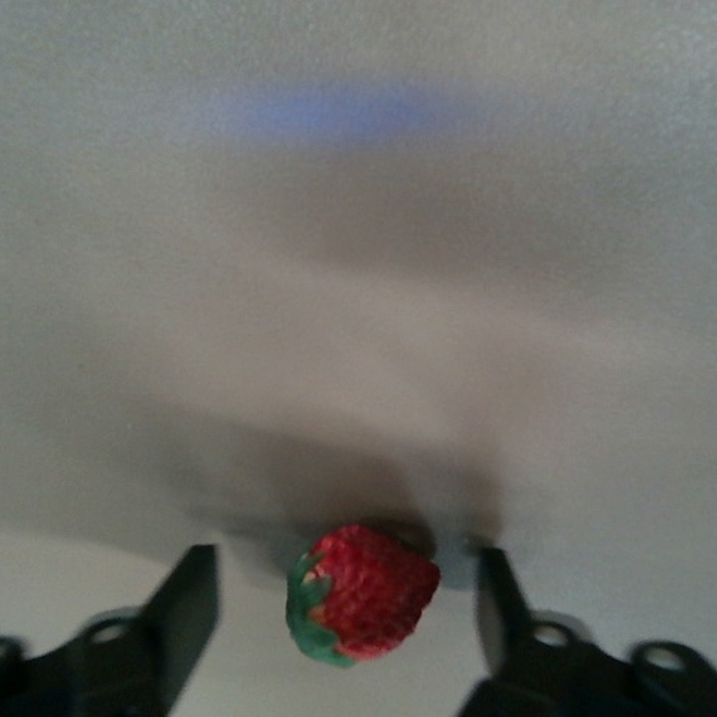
The strawberry — how wide is it in reality? Report lengths in millimeters. Tell me briefly. Around 32 millimeters across.
i need the depth for the strawberry
Report lengths in millimeters. Tell me briefly. Estimated at 133 millimeters.
